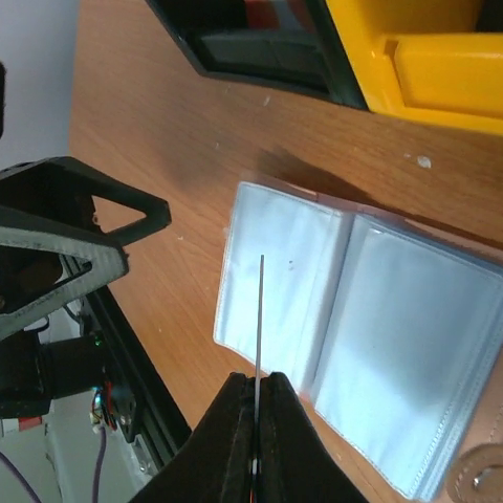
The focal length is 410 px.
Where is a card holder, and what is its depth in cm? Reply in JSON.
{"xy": [489, 364], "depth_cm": 13.5}
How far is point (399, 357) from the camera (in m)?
0.158
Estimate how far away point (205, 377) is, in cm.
30.1
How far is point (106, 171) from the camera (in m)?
0.446
